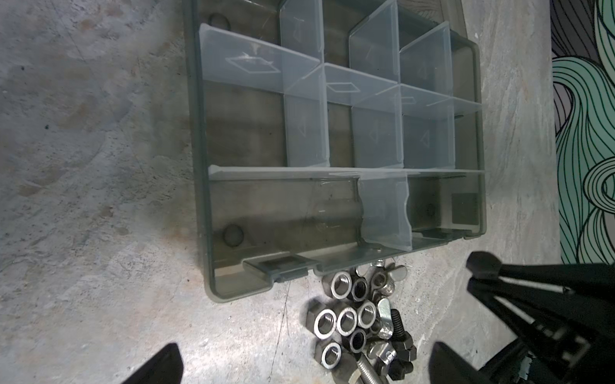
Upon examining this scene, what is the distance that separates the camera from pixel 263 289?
0.484 feet

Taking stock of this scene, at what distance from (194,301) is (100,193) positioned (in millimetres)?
85

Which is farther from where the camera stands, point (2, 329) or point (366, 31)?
point (366, 31)

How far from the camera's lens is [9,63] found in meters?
0.135

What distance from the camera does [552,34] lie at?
60.6cm

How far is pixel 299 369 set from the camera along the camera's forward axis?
0.697ft

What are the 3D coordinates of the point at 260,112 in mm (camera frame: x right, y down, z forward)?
(-36, -57, 205)

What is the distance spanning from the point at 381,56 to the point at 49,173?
235 mm

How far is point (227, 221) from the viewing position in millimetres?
186

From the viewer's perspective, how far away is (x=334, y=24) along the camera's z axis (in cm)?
24.6

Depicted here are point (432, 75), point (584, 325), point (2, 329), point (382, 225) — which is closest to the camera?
point (2, 329)

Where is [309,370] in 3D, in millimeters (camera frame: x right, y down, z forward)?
(2, 145, 217)

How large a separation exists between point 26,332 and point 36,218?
55 millimetres

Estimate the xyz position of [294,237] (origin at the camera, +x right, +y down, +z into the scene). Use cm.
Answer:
(-1.1, 3.6, 21.5)

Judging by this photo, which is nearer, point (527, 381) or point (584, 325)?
point (584, 325)

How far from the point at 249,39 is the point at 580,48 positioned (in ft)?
2.552

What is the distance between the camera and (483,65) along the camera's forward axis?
0.403m

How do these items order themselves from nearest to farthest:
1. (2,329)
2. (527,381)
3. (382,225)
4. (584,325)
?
1. (2,329)
2. (584,325)
3. (382,225)
4. (527,381)

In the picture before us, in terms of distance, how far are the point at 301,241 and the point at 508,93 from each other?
0.454 m

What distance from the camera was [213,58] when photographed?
0.158m

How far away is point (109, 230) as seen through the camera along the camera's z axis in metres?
0.152

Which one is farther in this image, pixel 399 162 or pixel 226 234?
pixel 399 162

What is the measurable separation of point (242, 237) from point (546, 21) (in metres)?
0.725
